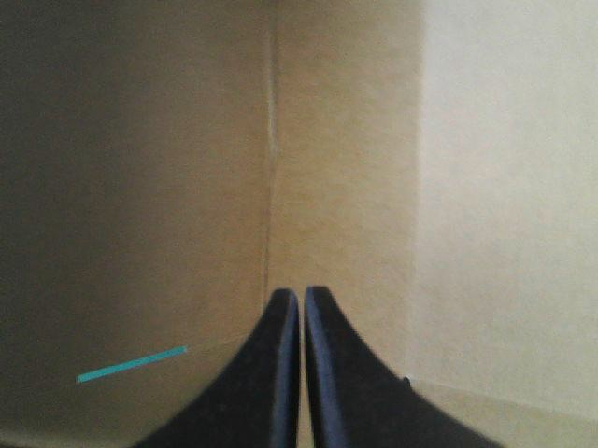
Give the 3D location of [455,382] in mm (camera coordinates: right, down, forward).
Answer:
(95, 107, 276)

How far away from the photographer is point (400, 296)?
0.932 feet

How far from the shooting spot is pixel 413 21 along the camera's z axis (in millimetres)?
266

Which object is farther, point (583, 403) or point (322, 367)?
point (583, 403)

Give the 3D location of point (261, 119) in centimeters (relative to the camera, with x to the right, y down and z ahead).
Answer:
(-2.3, -5.5, 31.0)

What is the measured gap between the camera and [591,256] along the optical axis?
24.2cm

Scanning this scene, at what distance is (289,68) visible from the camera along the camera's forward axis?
0.30m

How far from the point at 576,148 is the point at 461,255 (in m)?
0.08

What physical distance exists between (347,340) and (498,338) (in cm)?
21.1

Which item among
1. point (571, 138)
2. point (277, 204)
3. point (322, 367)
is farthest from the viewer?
point (277, 204)

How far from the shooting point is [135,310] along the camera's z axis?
1.002 feet

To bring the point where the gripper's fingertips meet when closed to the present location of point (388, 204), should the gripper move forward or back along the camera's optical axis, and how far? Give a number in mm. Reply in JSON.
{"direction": "forward", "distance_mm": 161}

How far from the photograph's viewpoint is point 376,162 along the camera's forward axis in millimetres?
281

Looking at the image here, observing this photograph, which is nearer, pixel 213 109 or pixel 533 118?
pixel 533 118

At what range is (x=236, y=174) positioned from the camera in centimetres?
31.7

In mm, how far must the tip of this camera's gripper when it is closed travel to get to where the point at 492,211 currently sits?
177

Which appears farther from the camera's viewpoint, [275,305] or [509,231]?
[509,231]

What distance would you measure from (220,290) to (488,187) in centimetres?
18.8

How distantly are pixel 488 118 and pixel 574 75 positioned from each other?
4.4cm

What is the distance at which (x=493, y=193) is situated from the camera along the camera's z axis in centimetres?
25.7

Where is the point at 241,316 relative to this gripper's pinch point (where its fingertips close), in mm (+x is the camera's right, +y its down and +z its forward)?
(-40, 51, 208)

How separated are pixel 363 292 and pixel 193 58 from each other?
19.2 centimetres

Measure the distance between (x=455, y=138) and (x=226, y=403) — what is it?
0.23 metres

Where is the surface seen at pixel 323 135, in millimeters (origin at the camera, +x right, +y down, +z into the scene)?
(18, -42, 292)

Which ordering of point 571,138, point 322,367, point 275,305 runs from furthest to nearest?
1. point 571,138
2. point 275,305
3. point 322,367

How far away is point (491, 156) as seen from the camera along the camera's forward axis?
0.26 meters

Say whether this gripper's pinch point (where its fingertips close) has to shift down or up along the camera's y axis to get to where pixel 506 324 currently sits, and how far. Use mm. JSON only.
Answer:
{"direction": "down", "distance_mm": 38}
